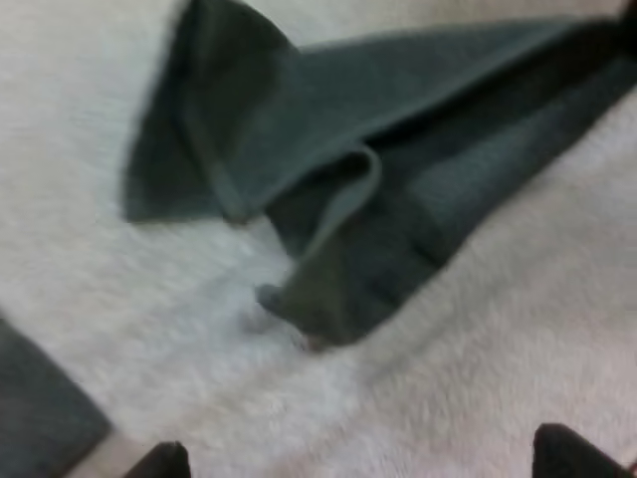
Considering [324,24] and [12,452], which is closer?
[12,452]

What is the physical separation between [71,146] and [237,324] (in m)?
0.13

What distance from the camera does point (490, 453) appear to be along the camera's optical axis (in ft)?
0.97

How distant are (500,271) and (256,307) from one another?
0.13 metres

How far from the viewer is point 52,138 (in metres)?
0.33

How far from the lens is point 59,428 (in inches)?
10.71

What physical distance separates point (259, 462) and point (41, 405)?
10.0cm

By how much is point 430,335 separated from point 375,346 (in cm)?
2.9

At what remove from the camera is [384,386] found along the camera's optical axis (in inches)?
11.86

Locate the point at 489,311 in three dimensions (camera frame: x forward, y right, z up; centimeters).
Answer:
(31.7, 8.2, -3.2)

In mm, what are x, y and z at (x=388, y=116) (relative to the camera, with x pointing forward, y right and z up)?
(327, 30, 72)

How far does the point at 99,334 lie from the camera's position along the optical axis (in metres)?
0.29

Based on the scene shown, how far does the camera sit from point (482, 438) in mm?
298

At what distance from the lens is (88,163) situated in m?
0.32

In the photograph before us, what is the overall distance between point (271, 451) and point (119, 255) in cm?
12.2

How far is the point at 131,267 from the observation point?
304 mm

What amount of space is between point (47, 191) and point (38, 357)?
87 millimetres

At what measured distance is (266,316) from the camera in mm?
304

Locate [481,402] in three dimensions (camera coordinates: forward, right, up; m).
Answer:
(0.303, 0.074, -0.076)
